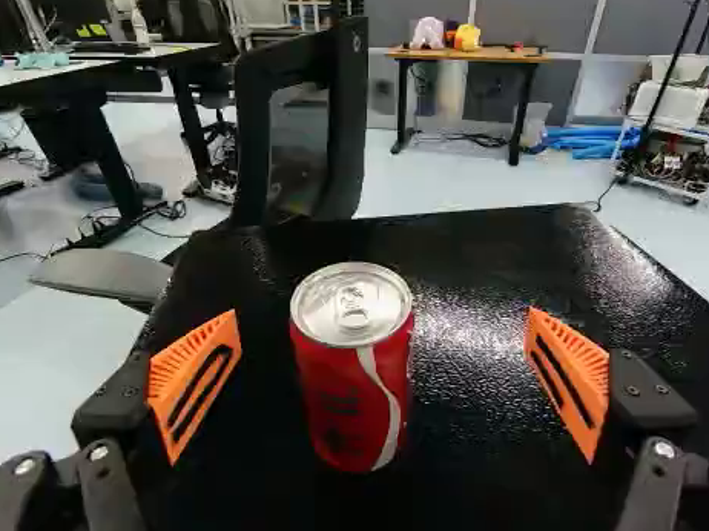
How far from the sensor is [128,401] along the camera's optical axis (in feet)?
0.422

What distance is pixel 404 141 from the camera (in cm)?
290.6

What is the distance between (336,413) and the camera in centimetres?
18.3

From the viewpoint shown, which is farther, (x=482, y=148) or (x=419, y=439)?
(x=482, y=148)

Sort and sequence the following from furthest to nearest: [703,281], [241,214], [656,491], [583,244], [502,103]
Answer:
[502,103], [703,281], [241,214], [583,244], [656,491]

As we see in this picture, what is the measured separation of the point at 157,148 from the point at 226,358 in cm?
328.6

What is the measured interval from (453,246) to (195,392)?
0.287 meters

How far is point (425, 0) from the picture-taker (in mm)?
2488

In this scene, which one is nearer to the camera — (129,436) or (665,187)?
(129,436)

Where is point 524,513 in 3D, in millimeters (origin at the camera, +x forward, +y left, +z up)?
(192, -89, -129)

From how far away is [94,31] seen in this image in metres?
1.668

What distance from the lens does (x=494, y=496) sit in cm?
20.0

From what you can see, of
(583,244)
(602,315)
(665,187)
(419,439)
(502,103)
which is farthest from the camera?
(502,103)

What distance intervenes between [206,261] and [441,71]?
2.971m

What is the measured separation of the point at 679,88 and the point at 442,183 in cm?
138.5

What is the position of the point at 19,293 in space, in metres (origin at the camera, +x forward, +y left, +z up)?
(1.589, 1.375, -0.114)

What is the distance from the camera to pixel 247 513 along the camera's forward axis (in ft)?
0.667

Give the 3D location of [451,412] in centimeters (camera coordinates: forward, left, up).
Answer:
(23.9, -6.3, -9.4)

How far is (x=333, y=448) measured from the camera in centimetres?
20.5

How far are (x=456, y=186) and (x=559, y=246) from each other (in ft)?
6.783

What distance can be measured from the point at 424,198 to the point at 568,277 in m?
1.932

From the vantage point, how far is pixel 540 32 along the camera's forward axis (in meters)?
2.422

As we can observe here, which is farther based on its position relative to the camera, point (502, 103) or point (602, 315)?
point (502, 103)
